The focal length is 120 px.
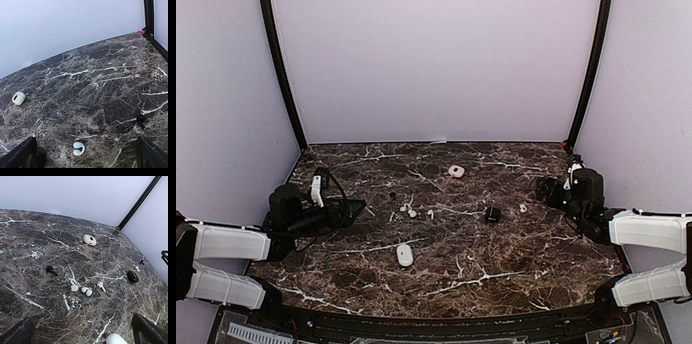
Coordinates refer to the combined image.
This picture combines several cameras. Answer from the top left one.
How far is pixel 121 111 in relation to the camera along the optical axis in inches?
9.48

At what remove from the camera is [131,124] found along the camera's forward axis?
21.6cm

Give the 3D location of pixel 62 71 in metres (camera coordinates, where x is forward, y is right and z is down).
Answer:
(0.393, -0.071, -0.042)

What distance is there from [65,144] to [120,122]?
0.408 ft

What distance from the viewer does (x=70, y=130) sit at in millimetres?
248

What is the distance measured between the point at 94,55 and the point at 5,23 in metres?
0.38

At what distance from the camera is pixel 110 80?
305 millimetres

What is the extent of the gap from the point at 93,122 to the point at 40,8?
1.354ft

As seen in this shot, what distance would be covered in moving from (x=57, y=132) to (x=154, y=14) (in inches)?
20.54

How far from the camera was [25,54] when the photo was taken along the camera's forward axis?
0.49 m

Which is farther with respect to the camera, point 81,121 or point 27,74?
point 27,74

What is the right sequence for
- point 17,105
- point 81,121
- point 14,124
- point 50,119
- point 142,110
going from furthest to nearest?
point 17,105
point 14,124
point 50,119
point 81,121
point 142,110

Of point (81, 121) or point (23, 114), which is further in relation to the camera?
point (23, 114)

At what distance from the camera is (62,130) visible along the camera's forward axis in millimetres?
254

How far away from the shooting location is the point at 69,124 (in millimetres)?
260

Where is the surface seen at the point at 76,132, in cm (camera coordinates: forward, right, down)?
(24.1, -1.5, 10.4)

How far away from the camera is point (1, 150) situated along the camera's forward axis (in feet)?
0.85

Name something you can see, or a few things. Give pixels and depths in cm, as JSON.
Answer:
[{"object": "white hook-shaped bud", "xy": [79, 148], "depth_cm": 21.5}]
